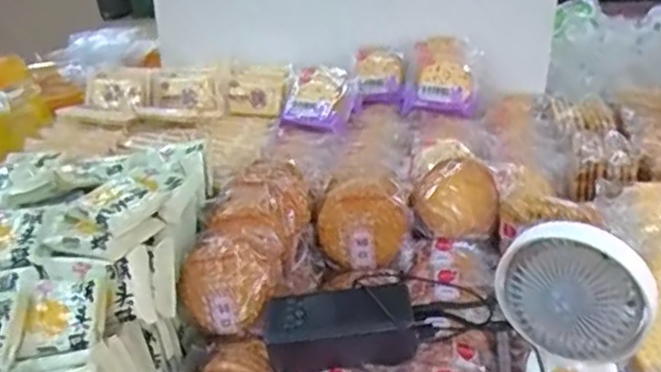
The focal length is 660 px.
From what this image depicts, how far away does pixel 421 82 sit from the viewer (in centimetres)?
87.2

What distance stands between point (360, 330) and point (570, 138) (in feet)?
1.29

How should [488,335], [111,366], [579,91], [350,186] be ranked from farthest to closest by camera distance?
[579,91]
[350,186]
[488,335]
[111,366]

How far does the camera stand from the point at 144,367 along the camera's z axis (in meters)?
0.58

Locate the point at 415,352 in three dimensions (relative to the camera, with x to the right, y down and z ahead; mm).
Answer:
(76, 149, 585)

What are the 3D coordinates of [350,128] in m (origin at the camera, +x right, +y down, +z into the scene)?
(0.026, -0.076, 0.869)

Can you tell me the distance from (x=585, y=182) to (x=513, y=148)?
0.358 ft

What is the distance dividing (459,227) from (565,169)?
14.7cm

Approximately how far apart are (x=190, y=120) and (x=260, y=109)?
0.343 ft

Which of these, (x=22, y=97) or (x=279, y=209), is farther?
(x=22, y=97)

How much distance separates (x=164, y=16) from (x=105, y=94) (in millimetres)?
185

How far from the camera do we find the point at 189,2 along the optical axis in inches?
41.42

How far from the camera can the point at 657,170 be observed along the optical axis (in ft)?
2.31

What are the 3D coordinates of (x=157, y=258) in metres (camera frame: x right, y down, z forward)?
(-0.158, 0.067, 0.606)

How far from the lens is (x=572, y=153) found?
2.429 ft

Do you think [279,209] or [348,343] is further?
[279,209]

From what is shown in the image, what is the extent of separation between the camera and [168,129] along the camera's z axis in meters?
0.90

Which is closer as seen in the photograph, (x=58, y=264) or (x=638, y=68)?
(x=58, y=264)

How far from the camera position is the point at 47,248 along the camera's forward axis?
60.7cm

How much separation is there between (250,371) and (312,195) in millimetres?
198

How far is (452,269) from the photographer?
67.8cm

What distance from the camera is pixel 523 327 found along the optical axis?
0.48 meters

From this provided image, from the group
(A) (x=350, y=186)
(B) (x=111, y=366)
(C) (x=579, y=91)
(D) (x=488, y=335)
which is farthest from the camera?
(C) (x=579, y=91)
